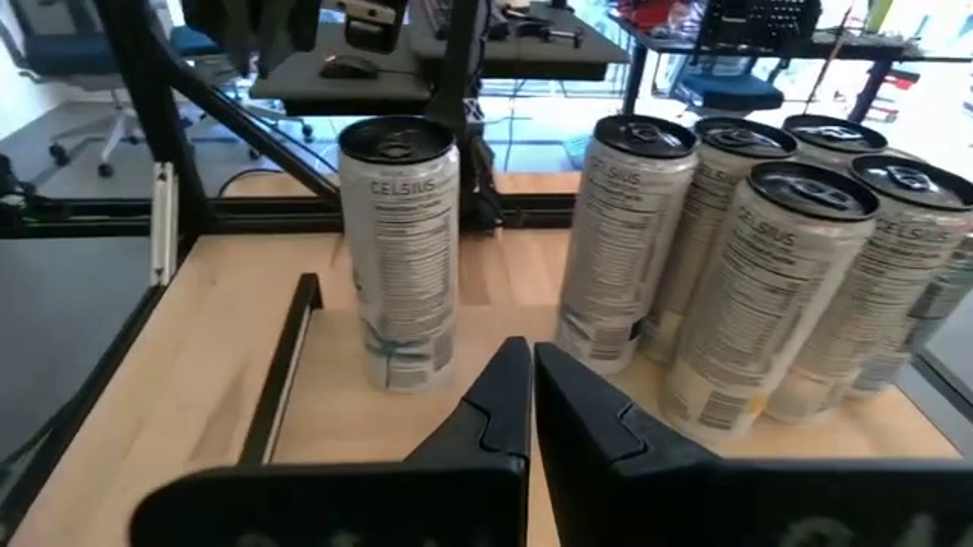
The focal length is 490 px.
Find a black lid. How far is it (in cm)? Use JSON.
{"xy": [389, 139], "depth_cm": 22.9}
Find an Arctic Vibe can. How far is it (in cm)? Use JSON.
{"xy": [798, 225], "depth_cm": 20.5}
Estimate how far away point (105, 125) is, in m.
2.985
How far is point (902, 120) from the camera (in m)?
3.309
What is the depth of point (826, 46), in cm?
215.8
